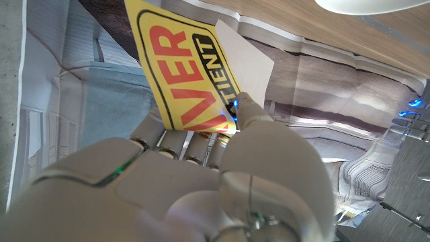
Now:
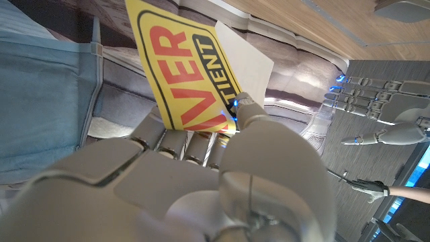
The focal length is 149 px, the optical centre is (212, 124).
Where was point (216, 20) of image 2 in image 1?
[269, 45]
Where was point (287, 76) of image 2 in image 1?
[344, 98]
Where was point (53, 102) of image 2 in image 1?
[132, 115]
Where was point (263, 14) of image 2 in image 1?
[319, 37]
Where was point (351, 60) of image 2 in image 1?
[428, 79]
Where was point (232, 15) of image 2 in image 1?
[286, 39]
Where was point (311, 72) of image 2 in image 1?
[374, 94]
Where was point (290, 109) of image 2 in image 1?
[345, 133]
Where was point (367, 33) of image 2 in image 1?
out of view
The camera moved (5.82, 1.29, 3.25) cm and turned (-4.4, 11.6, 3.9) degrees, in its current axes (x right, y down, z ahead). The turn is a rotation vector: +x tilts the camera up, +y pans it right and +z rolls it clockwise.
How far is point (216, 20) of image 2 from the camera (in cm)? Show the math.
In image 1: (269, 45)
Lens distortion: small, but non-square pixels can throw off triangulation
Estimated depth: about 47.2 cm
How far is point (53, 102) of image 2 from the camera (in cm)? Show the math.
In image 1: (132, 115)
Lens distortion: small
With the camera's turn undone = (132, 115) rotated by (4.4, -11.6, -3.9) degrees = (86, 109)
Disparity in x = 86 - 53 = 33 px
Pixels from centre = 86 - 212 = -126 px
Depth = (focal length * move right - pixels from centre * move ahead) / disparity = (149 * 5.82 - (-126) * 3.25) / 33 = (867.18 - (-409.5)) / 33 = 1276.68 / 33 = 38.7 cm
